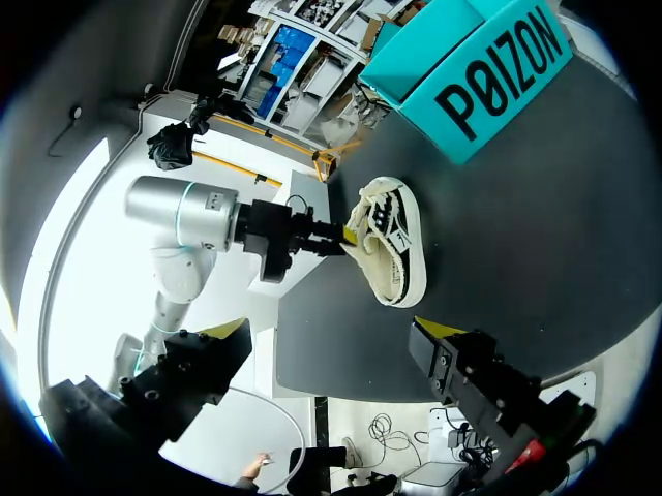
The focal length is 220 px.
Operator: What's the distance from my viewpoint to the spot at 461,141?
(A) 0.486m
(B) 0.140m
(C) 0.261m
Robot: C
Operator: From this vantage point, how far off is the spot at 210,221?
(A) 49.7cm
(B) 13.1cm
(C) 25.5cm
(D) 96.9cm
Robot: C
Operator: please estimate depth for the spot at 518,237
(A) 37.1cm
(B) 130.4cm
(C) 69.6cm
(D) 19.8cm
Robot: D
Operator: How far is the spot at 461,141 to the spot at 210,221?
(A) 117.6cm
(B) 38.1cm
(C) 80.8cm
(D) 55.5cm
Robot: B
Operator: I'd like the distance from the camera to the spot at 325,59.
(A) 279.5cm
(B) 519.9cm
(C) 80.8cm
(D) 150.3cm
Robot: D
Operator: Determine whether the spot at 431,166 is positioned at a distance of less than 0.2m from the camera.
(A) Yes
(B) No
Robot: B
